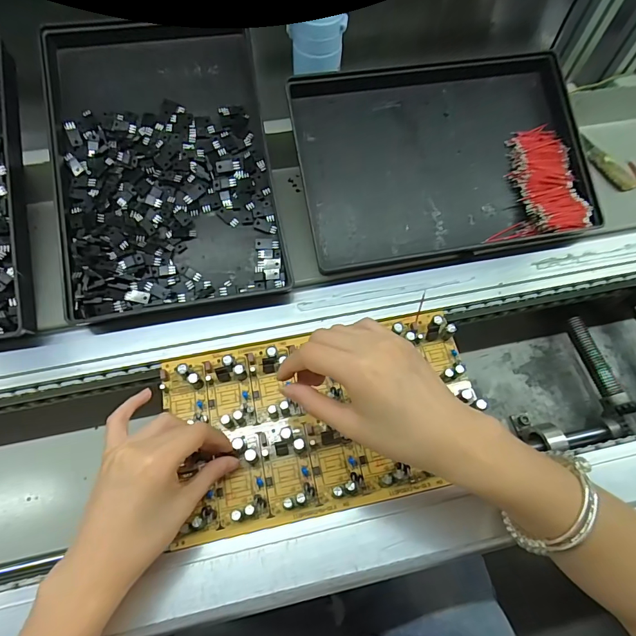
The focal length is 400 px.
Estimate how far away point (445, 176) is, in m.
0.397
